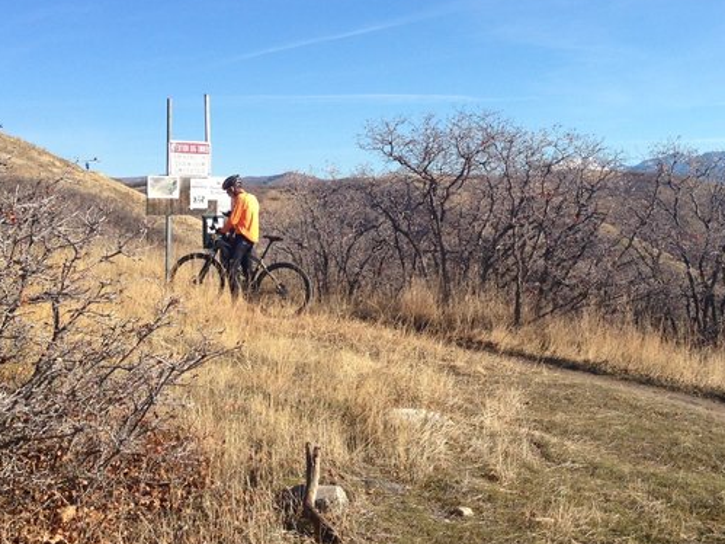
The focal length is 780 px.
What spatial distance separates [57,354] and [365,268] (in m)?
10.9

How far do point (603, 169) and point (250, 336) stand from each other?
6774 millimetres

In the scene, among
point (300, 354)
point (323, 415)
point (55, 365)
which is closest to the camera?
point (55, 365)

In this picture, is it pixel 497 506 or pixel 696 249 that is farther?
pixel 696 249

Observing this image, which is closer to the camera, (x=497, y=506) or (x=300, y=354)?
(x=497, y=506)

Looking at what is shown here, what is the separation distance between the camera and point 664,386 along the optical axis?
355 inches

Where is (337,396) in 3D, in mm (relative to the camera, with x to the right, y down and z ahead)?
(-176, 916, 5895)

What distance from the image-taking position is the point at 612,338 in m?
10.5

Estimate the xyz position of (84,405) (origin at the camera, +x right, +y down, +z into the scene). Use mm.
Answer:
(-1250, 597, 3679)

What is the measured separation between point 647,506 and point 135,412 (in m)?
2.89

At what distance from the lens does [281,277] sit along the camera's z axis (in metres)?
12.1

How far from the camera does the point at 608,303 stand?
40.7 ft

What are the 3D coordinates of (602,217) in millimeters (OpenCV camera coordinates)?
(3907, -886, 12531)

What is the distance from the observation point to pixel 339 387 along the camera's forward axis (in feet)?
20.1

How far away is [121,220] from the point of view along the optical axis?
25.4 metres

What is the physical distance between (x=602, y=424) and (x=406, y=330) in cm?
460

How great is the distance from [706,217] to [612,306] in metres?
2.08

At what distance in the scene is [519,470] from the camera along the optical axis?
501cm

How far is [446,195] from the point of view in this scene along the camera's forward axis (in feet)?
43.0

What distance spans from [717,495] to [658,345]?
574 cm

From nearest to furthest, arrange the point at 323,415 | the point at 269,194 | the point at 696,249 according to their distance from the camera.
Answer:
the point at 323,415
the point at 696,249
the point at 269,194

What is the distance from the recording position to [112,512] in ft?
12.3

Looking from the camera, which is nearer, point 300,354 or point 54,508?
point 54,508
